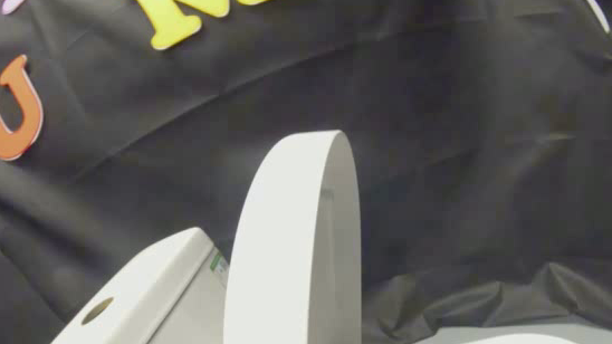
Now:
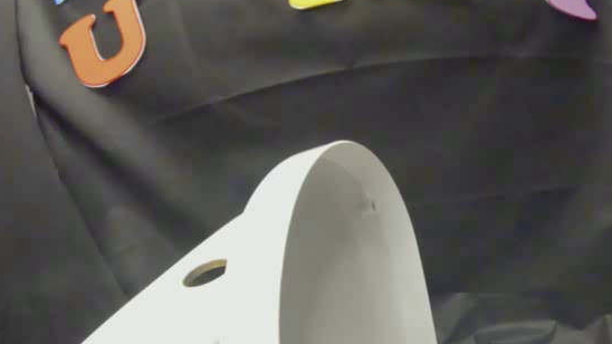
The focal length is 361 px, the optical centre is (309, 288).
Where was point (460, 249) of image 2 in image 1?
[379, 236]
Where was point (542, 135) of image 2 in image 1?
[423, 108]
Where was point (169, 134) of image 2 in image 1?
[84, 191]
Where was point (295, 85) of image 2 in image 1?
[178, 121]
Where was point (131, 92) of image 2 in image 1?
[41, 158]
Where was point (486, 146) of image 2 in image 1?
[370, 133]
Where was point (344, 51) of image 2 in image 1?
[213, 79]
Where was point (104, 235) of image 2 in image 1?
[55, 295]
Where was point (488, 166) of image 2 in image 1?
[379, 152]
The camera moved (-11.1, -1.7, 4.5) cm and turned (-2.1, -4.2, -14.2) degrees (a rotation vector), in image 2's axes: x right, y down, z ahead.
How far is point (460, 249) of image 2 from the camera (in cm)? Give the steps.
Same point in image 1: (379, 236)
Lens distortion: too large to triangulate
Depth ~ 93.7 cm
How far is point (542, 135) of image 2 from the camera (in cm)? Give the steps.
Same point in image 1: (423, 108)
Lens distortion: too large to triangulate
Depth ~ 65.1 cm
